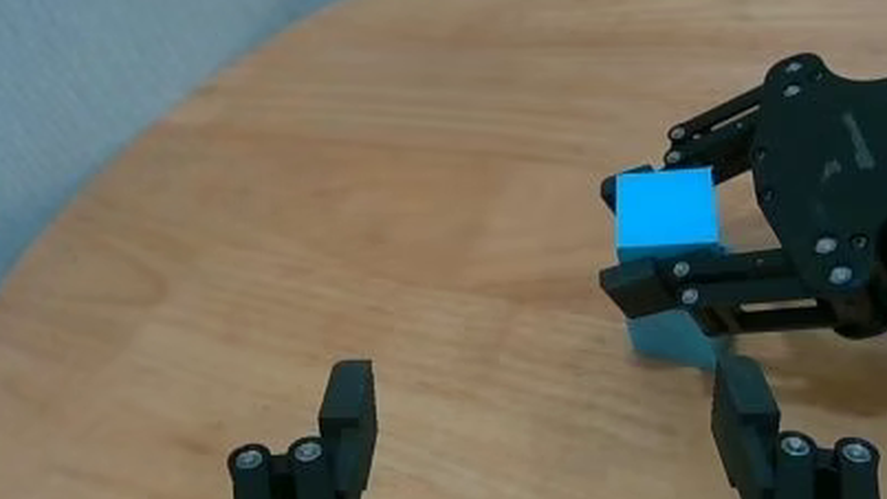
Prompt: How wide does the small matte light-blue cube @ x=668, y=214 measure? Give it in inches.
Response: 1.2 in.

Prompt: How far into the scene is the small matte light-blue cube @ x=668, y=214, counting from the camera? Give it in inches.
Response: 10.3 in.

